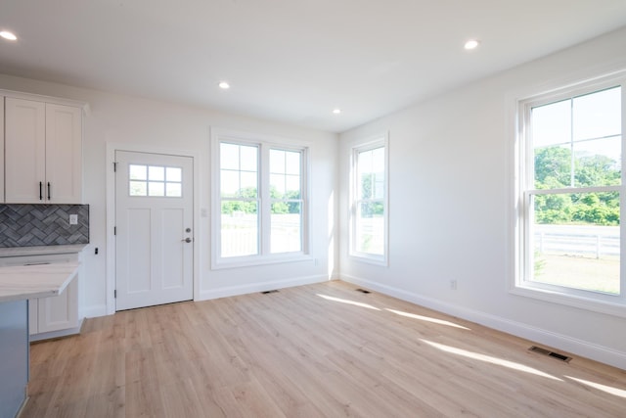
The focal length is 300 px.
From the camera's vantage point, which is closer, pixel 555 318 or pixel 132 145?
pixel 555 318

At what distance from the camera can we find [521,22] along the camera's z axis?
7.64ft

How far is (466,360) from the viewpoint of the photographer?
2.54 m

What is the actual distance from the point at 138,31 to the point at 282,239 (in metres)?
3.38

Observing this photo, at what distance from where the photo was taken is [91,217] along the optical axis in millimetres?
3580

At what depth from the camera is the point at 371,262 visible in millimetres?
4832

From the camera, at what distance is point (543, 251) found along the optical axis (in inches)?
118

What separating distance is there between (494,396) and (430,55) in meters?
2.84

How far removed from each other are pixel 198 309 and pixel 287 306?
1133 mm

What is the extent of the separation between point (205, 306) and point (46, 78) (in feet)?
10.4

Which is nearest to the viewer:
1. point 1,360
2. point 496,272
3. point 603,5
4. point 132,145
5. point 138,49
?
point 1,360

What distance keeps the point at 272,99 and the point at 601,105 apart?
3363mm

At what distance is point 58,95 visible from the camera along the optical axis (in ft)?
11.2

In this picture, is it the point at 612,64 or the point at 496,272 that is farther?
the point at 496,272

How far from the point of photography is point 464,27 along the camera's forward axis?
7.91 ft

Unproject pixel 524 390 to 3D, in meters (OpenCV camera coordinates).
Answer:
(1.50, 1.28, 2.12)

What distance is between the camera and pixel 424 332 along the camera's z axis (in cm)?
313

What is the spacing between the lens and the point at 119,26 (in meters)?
2.38

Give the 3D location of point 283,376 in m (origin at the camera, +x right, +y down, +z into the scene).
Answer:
(-0.23, 1.29, 2.31)

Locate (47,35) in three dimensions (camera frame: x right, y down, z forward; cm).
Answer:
(-220, -143, 248)

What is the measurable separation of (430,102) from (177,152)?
3437mm

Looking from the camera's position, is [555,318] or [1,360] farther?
[555,318]

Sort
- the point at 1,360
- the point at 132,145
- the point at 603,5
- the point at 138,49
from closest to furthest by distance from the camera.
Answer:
the point at 1,360 → the point at 603,5 → the point at 138,49 → the point at 132,145
